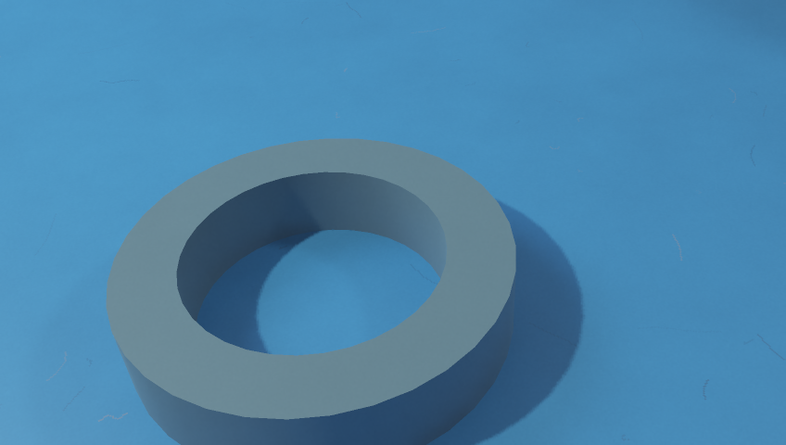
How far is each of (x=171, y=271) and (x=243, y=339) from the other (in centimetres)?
3.0

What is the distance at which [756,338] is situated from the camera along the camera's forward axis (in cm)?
22.7

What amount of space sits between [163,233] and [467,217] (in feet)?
0.294

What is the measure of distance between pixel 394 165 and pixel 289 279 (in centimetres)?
4.9

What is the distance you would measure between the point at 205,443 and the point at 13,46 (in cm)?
27.6

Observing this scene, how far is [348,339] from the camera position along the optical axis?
0.236m

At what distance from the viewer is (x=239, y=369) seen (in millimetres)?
198

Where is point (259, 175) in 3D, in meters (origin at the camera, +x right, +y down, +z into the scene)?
(-0.043, -0.015, 0.260)

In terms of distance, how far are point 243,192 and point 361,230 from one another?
0.042 m

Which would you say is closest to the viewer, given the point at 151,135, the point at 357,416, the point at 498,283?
the point at 357,416

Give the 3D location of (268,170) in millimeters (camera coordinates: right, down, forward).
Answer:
(-40, -17, 262)

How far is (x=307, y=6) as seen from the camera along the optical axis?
0.410m

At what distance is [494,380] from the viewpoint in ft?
0.722

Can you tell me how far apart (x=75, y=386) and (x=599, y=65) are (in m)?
0.241

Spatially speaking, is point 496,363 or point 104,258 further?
point 104,258

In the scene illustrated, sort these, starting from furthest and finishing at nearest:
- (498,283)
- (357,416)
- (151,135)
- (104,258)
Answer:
(151,135) → (104,258) → (498,283) → (357,416)

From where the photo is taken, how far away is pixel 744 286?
24.2 centimetres

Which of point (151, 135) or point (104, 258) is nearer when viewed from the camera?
point (104, 258)

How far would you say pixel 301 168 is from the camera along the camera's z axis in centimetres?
26.1

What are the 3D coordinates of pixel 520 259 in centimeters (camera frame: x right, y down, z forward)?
(4.0, 1.2, 25.8)

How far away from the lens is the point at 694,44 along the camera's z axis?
35.5 centimetres

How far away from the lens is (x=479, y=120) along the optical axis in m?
0.320
